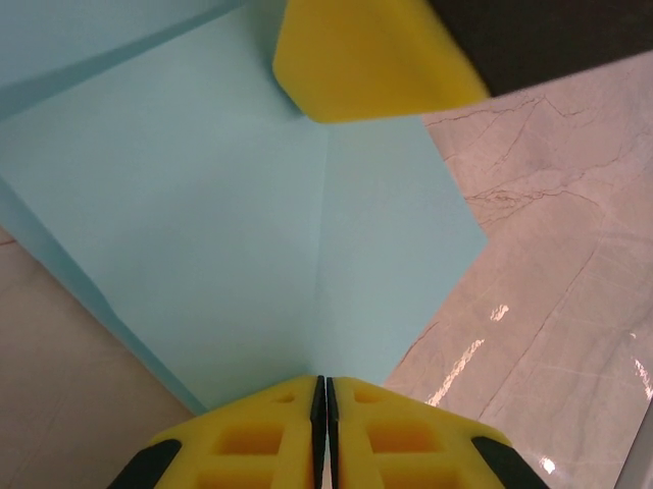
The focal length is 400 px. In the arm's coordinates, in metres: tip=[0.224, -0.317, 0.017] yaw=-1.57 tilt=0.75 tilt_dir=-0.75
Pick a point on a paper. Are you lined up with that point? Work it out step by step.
Paper: at (261, 245)
Spot straight below the gripper: (316, 393)
Error right in the picture ≈ -0.015 m
Error up in the picture ≈ 0.035 m
Picture right, in the arm's axes = (cos(yaw), sin(yaw)) = (cos(-1.57), sin(-1.57)) = (0.001, -1.000)
Picture up, in the arm's axes = (-sin(yaw), cos(yaw)) = (1.000, 0.001)
Move = error right × picture right + error up × picture up = -0.015 × (0.001, -1.000) + 0.035 × (1.000, 0.001) = (0.035, 0.015) m
Target = tip + move = (0.224, -0.317) + (0.035, 0.015) = (0.259, -0.302) m
Length of the move = √(0.035² + 0.015²) = 0.038 m
Lined up (within 0.02 m)? 0.038 ≥ 0.02, so no
